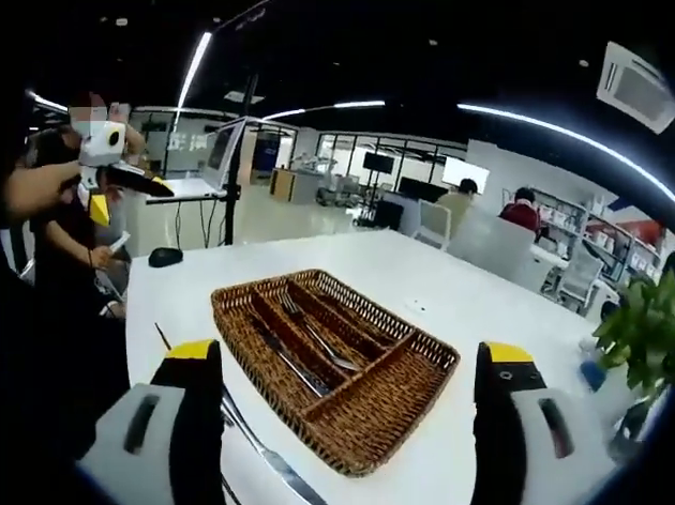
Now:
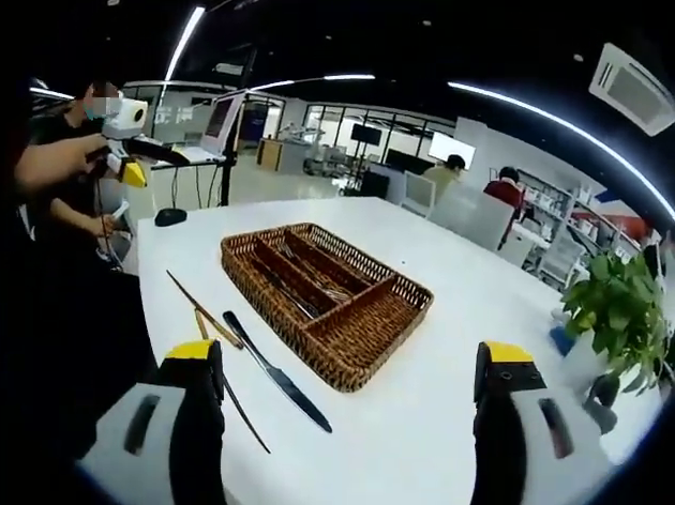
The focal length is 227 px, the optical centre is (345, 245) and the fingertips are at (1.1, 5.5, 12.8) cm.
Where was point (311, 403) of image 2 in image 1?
[314, 491]
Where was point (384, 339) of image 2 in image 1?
[401, 412]
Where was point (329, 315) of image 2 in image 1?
[334, 394]
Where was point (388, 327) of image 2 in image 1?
[406, 396]
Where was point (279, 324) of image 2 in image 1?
[274, 402]
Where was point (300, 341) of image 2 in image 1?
[299, 426]
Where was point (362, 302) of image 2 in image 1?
[376, 368]
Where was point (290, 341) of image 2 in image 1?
[288, 421]
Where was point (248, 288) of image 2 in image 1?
[239, 354]
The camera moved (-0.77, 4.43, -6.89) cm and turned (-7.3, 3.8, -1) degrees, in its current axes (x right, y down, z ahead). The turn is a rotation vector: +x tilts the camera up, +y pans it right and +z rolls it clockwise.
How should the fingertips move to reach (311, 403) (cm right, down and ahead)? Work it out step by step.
Match in image 1: (314, 491)
Lens distortion: too large to triangulate
Estimated depth ≈ 22.0 cm
Right of the camera ≈ -4.1 cm
Down from the camera ≈ 18.8 cm
Offset = (right, down, depth) - fingertips = (-4.1, 18.8, 22.0) - (1.1, 5.5, 12.8) = (-5.2, 13.3, 9.2) cm
Between the fingers? no
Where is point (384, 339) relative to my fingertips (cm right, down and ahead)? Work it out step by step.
Match in image 1: (401, 412)
Lens distortion: too large to triangulate
Estimated depth ≈ 33.5 cm
Right of the camera ≈ 6.1 cm
Down from the camera ≈ 15.0 cm
Offset = (right, down, depth) - fingertips = (6.1, 15.0, 33.5) - (1.1, 5.5, 12.8) = (5.0, 9.5, 20.7) cm
Between the fingers? no
